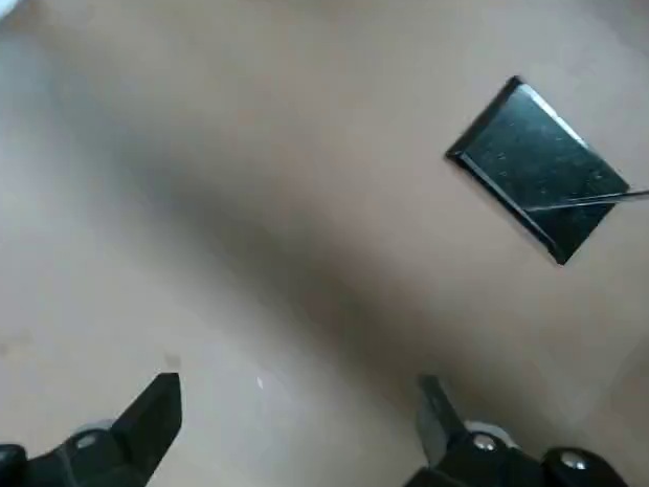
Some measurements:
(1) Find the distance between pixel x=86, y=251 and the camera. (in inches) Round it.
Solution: Roughly 19 inches
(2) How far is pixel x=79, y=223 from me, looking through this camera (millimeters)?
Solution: Roughly 477 millimeters
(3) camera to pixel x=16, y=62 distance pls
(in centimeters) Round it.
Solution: Roughly 47 centimeters
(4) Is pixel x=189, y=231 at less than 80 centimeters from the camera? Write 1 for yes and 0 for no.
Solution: 1
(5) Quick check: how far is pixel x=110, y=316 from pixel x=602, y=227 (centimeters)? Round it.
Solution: Roughly 62 centimeters
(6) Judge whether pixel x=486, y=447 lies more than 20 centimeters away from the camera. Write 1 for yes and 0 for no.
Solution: 0
